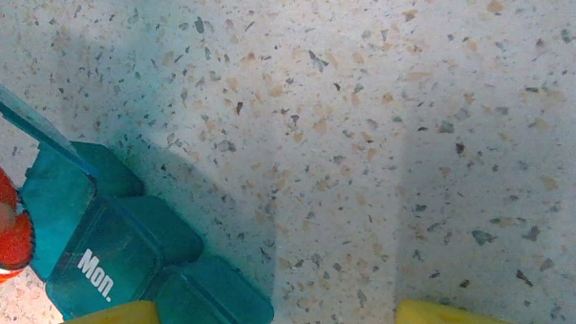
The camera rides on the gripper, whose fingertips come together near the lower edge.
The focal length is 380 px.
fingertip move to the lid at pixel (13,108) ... Left 67 mm, then up 47 mm, then forward 23 mm.
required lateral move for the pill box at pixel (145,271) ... Left.
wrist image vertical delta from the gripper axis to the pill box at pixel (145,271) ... Up 7 mm.
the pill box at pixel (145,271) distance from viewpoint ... 98 mm.
